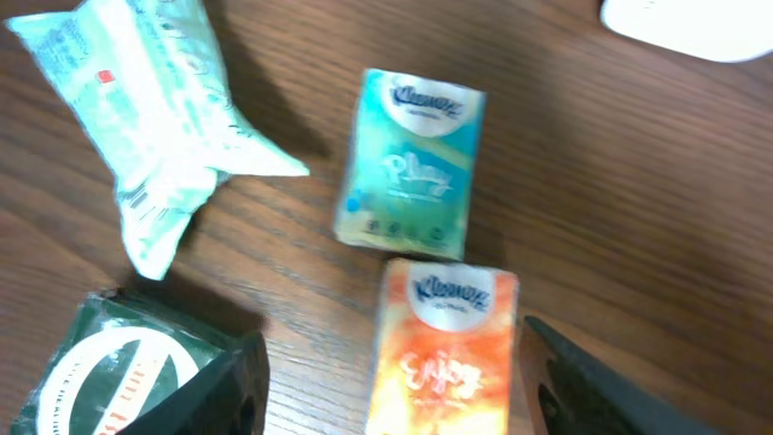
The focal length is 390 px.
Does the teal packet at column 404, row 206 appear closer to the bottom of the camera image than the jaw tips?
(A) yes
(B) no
B
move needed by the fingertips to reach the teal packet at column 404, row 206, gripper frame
Right by 8 millimetres / up by 11 millimetres / forward by 69 millimetres
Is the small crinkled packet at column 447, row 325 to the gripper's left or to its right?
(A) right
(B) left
A
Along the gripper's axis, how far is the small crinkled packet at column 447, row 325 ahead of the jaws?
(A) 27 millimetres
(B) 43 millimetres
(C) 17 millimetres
B
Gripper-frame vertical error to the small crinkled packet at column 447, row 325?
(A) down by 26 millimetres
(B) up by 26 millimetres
A
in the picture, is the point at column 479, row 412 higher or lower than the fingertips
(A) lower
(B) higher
A
